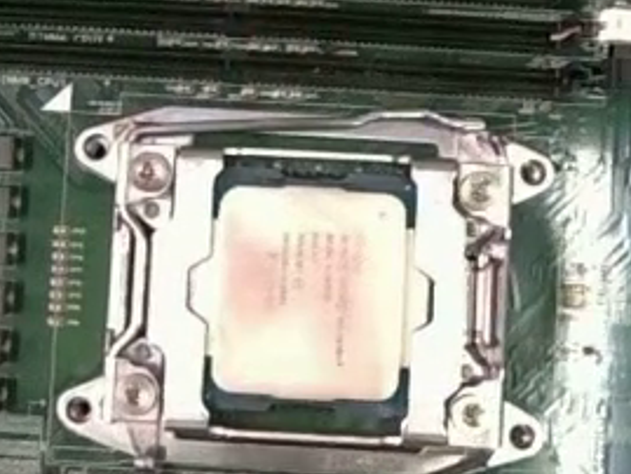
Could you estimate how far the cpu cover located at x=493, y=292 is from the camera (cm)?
19.8 cm.
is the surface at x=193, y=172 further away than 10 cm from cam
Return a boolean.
True
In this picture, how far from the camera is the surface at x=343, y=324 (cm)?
19.3 cm.
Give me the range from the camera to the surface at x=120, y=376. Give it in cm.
19.2 cm.
